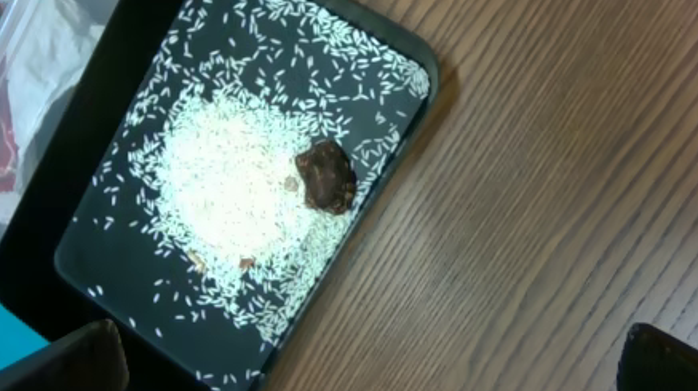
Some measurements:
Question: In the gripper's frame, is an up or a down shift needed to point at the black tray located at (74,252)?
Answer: Down

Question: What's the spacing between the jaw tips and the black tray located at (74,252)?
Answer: Approx. 33.3 cm

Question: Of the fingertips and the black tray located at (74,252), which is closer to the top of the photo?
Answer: The black tray located at (74,252)

